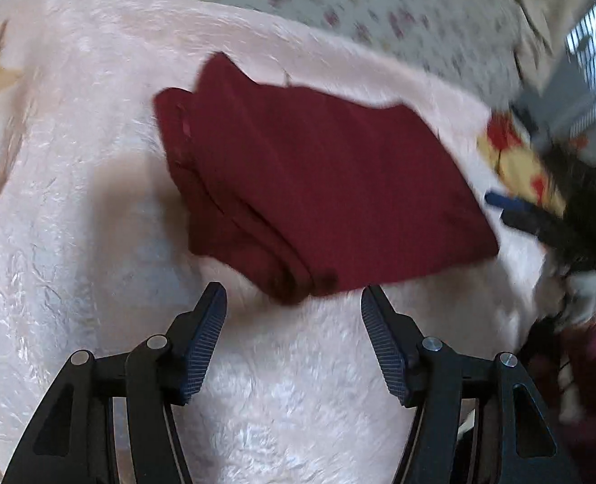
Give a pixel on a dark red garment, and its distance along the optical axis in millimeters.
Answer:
[314,180], 210 millimeters

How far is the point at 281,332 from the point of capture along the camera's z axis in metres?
0.167

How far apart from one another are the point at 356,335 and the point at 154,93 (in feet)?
0.922

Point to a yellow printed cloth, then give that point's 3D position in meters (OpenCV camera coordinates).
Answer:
[518,153], at (0.606, -0.229, 0.558)

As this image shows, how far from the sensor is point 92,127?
0.171 m

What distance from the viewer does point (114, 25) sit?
178 millimetres

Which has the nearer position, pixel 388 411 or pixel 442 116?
pixel 388 411

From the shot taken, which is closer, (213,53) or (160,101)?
(160,101)

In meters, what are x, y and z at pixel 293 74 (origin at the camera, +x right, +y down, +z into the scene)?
(-0.005, -0.229, 0.332)

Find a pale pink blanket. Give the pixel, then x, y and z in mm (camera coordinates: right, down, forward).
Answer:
[70,208], at (-153, -19, 140)

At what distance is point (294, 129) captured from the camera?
0.753ft

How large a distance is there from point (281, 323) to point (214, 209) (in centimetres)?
8.2

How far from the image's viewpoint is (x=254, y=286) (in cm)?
17.2

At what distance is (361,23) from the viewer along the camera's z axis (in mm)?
341

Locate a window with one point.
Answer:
[594,41]

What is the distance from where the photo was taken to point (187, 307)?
0.145 m

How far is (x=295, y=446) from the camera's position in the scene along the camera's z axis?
0.455 ft

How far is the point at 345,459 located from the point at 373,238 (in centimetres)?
17.3

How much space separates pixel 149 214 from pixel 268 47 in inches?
10.53

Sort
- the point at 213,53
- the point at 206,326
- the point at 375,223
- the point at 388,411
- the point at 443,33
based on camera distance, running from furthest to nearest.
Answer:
the point at 443,33 → the point at 213,53 → the point at 375,223 → the point at 388,411 → the point at 206,326

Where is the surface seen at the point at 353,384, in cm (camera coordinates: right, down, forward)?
(3.9, 10.1, 17.4)
